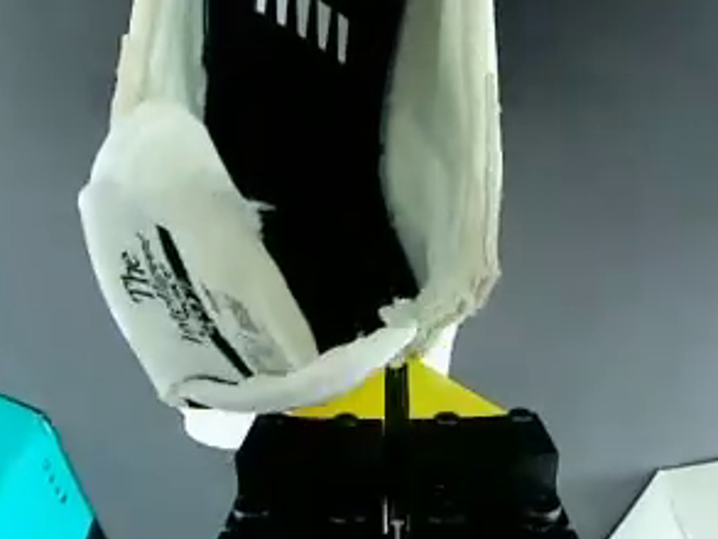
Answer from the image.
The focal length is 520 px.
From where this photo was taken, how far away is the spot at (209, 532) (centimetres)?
35.0 centimeters from the camera.

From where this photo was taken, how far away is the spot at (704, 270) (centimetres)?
21.5 centimeters from the camera.

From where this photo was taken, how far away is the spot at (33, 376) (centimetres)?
28.3 centimeters from the camera.

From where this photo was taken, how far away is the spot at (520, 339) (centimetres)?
23.7 centimeters from the camera.

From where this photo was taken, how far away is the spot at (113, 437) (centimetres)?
30.1 centimeters from the camera.

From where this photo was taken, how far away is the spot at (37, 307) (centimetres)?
25.3 centimeters from the camera.

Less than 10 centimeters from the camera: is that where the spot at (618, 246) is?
No.

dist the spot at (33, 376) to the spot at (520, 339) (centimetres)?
Approximately 29.1 centimeters.

